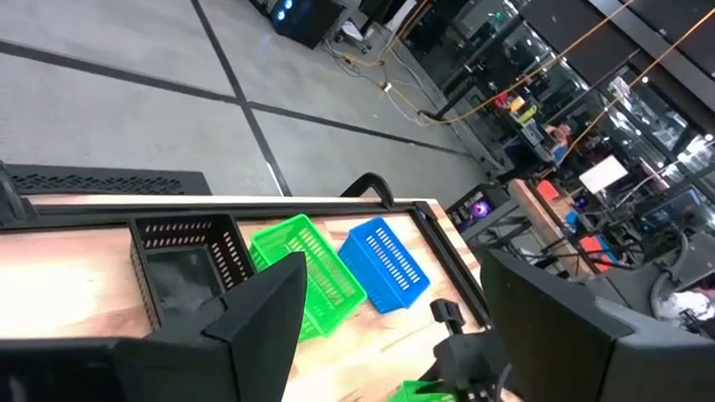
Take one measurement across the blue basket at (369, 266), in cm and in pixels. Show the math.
Actual size: about 15.6 cm
Edges: (353, 228), (410, 305)
Size in the image = sqrt((410 - 353)^2 + (305 - 228)^2) = 96 px
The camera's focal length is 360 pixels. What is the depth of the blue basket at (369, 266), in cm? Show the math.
Distance = focal length * actual size / size in the image = 360 * 15.6 / 96 = 58.5 cm
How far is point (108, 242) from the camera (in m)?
0.380
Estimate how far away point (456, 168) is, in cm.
420.6
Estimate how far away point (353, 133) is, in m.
2.962
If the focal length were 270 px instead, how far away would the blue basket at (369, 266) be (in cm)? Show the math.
Distance = focal length * actual size / size in the image = 270 * 15.6 / 96 = 43.9 cm
